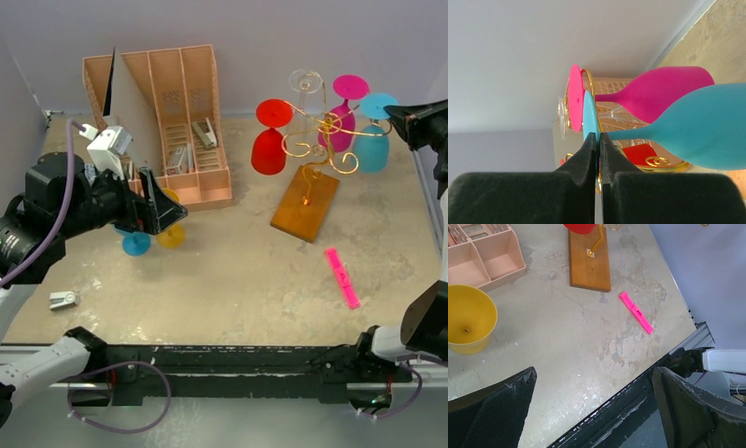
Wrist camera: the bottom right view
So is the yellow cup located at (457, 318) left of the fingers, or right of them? left
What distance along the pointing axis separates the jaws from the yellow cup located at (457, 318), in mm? 164 millimetres
